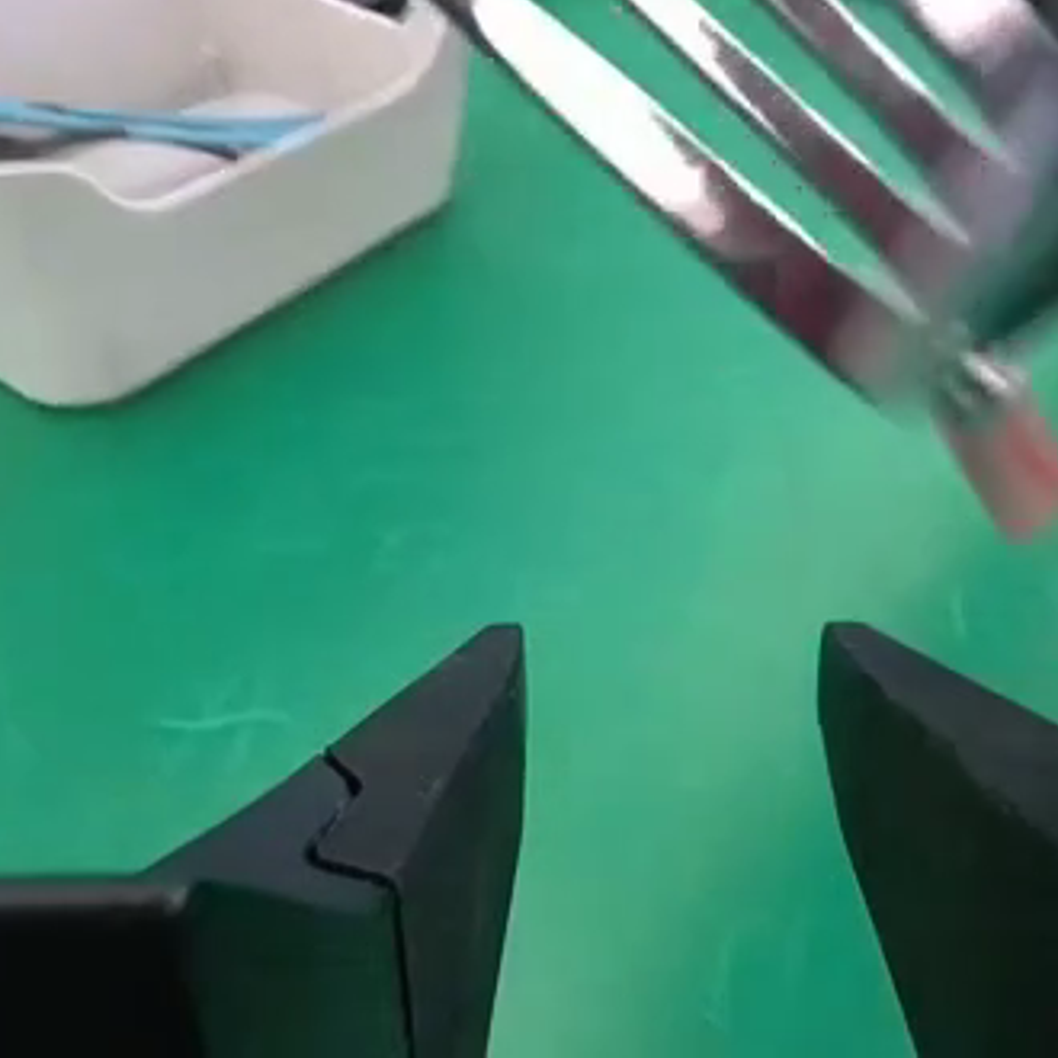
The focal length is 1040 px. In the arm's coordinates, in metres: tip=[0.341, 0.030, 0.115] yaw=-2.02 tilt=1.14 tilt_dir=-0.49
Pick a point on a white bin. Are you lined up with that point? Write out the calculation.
White bin: pixel (81, 261)
Going straight down, the gripper lands at: (574, 1048)
Error right in the picture ≈ -0.134 m
Error up in the picture ≈ 0.168 m
Picture right, in the arm's axes = (cos(yaw), sin(yaw)) = (cos(-2.02), sin(-2.02)) = (-0.434, -0.901)
Picture up, in the arm's axes = (-sin(yaw), cos(yaw)) = (0.901, -0.434)
Move = error right · picture right + error up · picture up = -0.134 · (-0.434, -0.901) + 0.168 · (0.901, -0.434) = (0.210, 0.048) m
New position = tip + move = (0.341, 0.030) + (0.210, 0.048) = (0.551, 0.078) m
Distance to move = √(0.210² + 0.048²) = 0.215 m
Lined up (within 0.02 m)? 0.215 ≥ 0.02, so no
